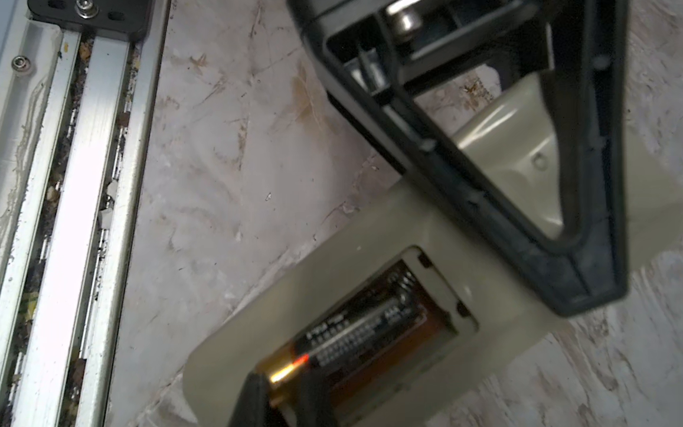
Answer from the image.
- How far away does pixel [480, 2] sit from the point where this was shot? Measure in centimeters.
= 8.8
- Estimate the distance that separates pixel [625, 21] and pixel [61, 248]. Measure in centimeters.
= 25.2
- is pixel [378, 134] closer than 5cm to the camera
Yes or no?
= no
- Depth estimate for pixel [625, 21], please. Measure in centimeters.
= 8.4
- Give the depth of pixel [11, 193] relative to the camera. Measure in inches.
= 7.7
